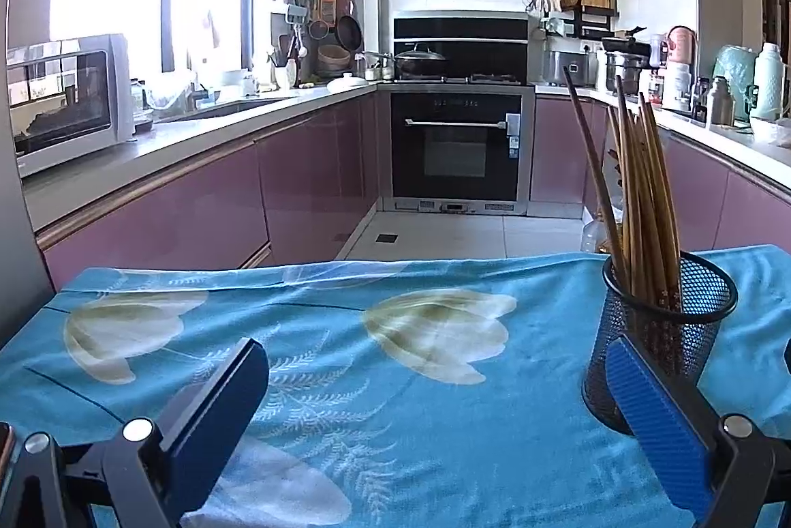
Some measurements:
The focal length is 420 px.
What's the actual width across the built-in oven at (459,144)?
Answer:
about 2.9ft
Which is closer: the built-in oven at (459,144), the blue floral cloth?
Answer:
the blue floral cloth
